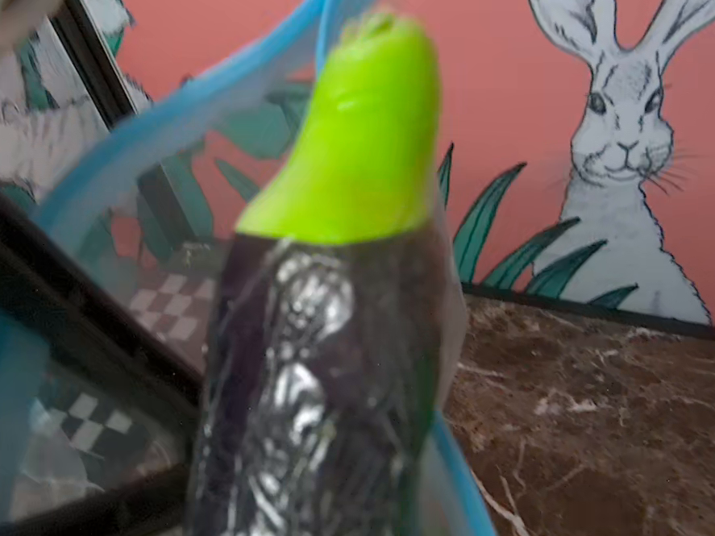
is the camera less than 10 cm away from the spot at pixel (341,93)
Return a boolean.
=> true
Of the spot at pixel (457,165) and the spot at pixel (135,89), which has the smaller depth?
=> spot at pixel (457,165)
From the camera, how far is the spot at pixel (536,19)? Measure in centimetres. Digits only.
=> 42.3
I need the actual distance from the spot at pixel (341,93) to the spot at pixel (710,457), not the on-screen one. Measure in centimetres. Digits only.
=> 43.6
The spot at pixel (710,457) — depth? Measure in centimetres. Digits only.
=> 40.1
